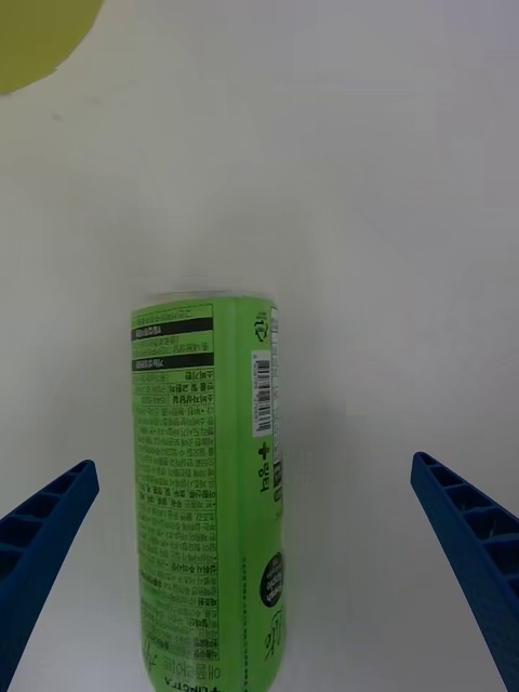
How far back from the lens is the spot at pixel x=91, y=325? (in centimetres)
about 22.3 centimetres
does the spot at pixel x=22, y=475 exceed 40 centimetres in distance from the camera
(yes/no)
no
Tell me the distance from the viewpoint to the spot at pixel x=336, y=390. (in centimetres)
about 20.7 centimetres
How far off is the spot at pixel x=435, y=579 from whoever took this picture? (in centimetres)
about 19.8 centimetres
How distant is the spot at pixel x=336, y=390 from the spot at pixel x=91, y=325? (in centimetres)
about 13.1 centimetres
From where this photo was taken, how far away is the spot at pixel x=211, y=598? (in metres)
about 0.156 metres
